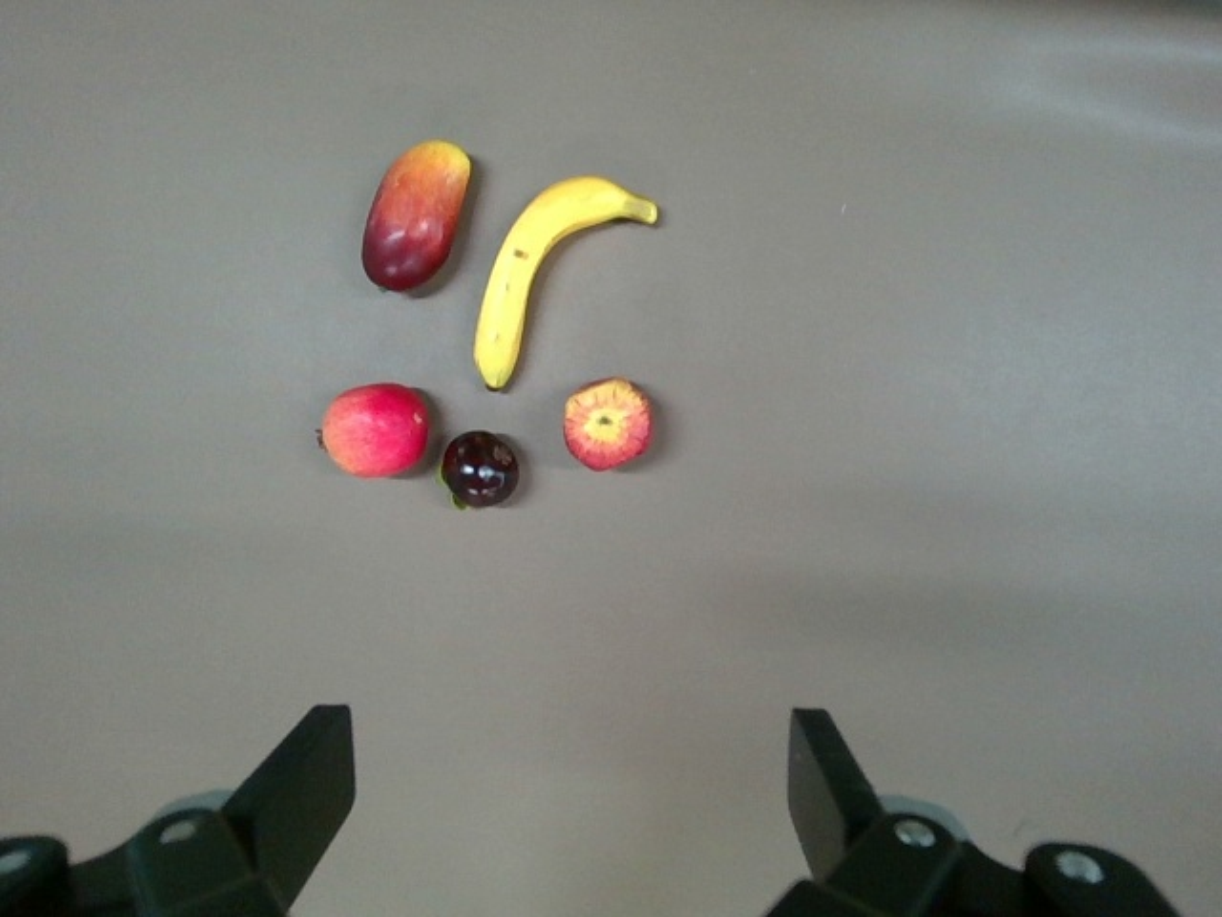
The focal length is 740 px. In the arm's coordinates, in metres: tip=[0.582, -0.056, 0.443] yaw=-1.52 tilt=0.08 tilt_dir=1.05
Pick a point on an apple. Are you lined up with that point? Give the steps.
Apple: at (606, 423)
Spot straight below the gripper: (642, 517)
Error right in the picture: about -0.022 m
Error up in the picture: about 0.077 m
Picture right, in the arm's axes = (cos(yaw), sin(yaw)) = (cos(-1.52), sin(-1.52)) = (0.051, -0.999)
Picture up, in the arm's axes = (-sin(yaw), cos(yaw)) = (0.999, 0.051)
Move = error right * picture right + error up * picture up = -0.022 * (0.051, -0.999) + 0.077 * (0.999, 0.051) = (0.076, 0.026) m
Target = tip + move = (0.582, -0.056) + (0.076, 0.026) = (0.658, -0.030) m
Length of the move = sqrt(0.076^2 + 0.026^2) = 0.080 m
Lined up (within 0.02 m)? 0.080 >= 0.02, so no
